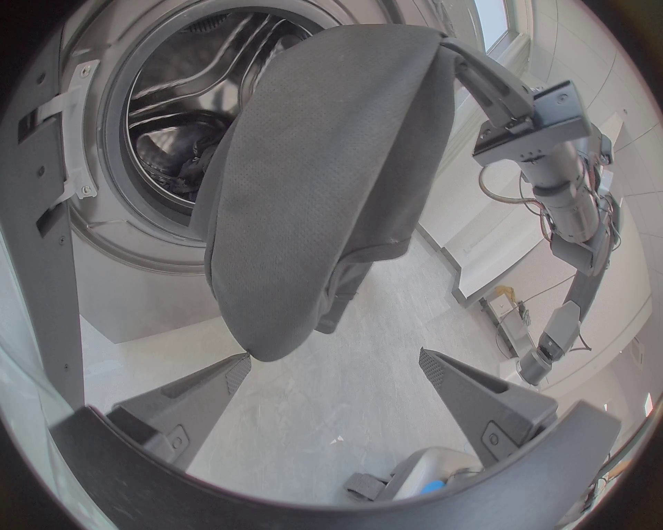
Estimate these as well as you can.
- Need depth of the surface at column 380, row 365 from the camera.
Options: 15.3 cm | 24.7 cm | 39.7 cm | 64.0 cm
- 64.0 cm
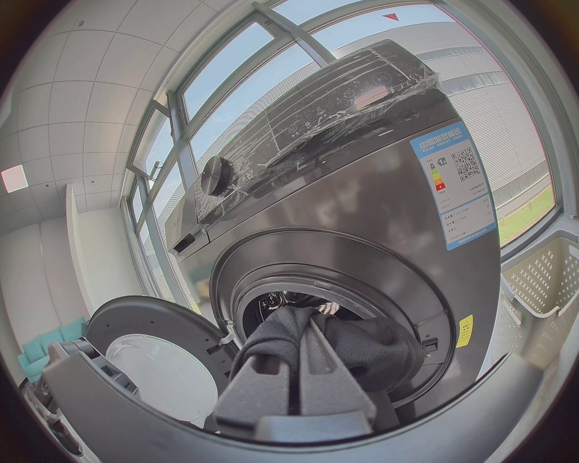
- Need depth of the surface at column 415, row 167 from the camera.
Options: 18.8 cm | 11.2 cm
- 11.2 cm
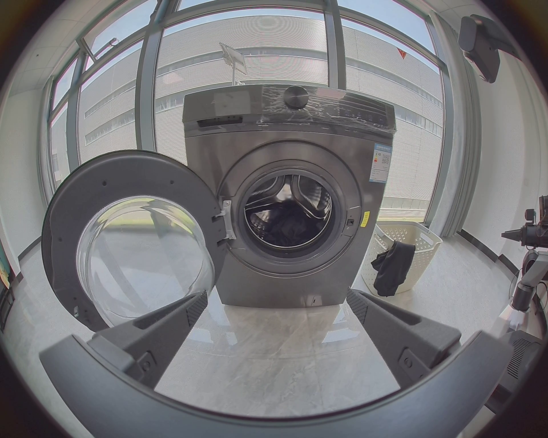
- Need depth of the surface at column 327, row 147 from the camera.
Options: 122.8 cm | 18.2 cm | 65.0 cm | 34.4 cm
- 34.4 cm
